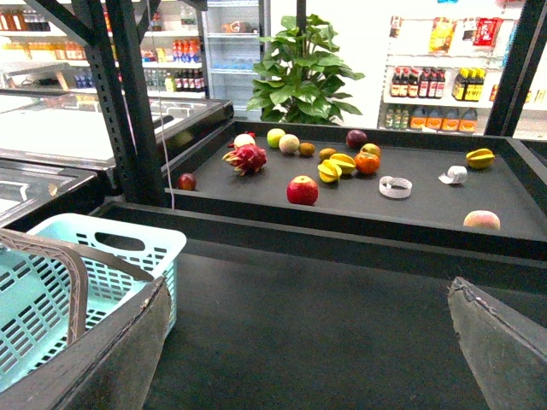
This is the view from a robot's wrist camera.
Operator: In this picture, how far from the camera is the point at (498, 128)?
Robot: About 53.1 inches.
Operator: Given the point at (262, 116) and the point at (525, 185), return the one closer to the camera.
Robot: The point at (525, 185).
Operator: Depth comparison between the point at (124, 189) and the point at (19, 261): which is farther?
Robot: The point at (124, 189).
